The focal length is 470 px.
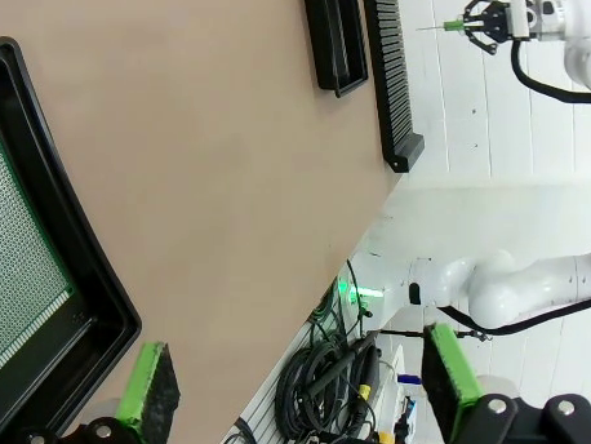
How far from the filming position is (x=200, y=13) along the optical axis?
358 millimetres

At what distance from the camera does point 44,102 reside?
0.235m

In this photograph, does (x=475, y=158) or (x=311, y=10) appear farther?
(x=475, y=158)

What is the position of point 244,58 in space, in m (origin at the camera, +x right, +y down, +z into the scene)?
(-0.049, -0.154, 0.421)

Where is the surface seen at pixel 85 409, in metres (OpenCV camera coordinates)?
(-0.133, 0.120, 0.260)

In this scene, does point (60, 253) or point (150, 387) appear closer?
point (150, 387)

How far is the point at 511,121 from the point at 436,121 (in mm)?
337

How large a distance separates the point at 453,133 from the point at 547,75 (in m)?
0.501

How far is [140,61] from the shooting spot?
0.989 ft

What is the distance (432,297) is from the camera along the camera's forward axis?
1.010m

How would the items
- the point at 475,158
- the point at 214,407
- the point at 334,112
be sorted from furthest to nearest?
the point at 475,158
the point at 334,112
the point at 214,407

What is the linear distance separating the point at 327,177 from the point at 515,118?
157.2cm

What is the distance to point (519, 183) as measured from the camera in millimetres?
1865

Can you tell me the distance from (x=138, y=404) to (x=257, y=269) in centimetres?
34.4

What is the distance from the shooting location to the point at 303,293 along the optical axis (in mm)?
551

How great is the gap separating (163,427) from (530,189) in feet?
6.572

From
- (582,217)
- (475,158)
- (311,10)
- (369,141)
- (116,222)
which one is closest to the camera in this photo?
(116,222)

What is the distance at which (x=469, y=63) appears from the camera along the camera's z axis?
1.826 meters

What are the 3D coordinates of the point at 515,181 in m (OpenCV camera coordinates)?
(0.972, -0.173, 1.902)

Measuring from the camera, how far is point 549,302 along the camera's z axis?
2.831 ft

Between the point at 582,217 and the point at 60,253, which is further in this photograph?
the point at 582,217

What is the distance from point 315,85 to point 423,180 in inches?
63.72

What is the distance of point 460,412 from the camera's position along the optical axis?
103 millimetres
